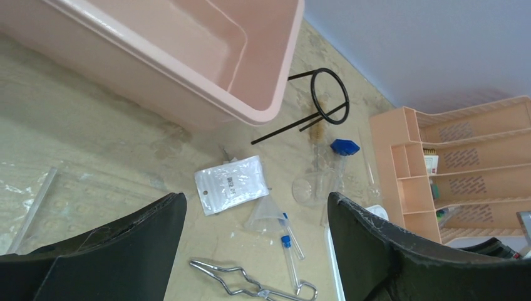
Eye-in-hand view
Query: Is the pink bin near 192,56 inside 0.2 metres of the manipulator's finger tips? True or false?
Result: false
